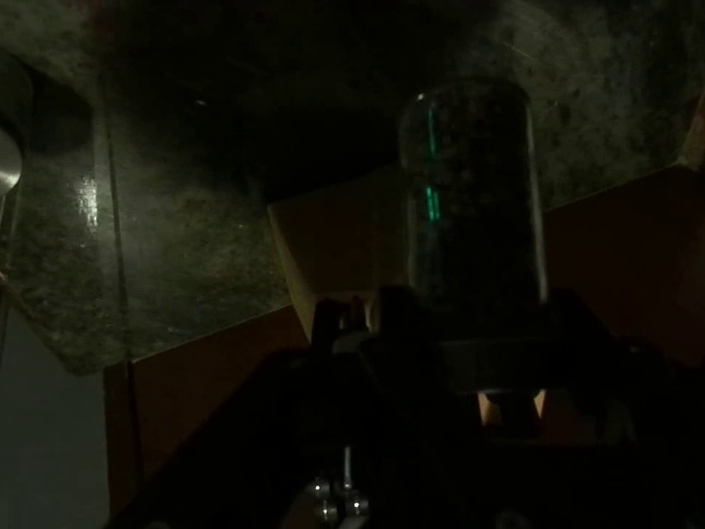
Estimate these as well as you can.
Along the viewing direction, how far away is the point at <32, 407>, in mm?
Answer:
476 mm
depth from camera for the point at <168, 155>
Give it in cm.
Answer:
36 cm
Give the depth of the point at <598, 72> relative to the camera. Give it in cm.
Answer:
44 cm
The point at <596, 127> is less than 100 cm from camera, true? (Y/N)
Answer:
Y
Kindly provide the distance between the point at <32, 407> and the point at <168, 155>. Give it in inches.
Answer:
11 in
